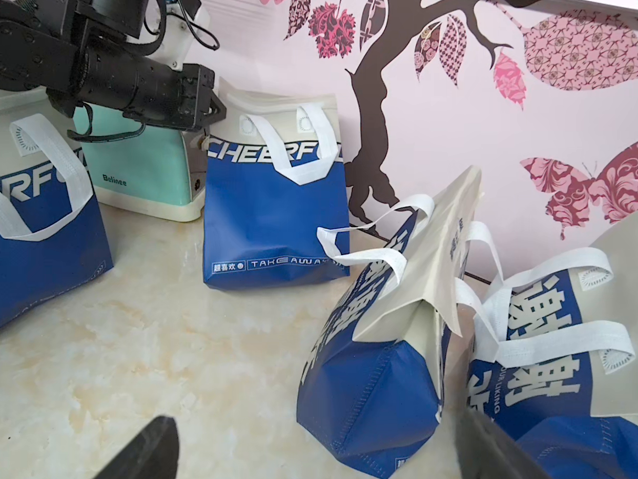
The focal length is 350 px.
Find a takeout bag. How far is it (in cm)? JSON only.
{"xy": [275, 162], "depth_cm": 49.2}
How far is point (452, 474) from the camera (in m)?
0.393
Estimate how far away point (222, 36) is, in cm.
67.8
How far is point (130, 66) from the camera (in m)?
0.344
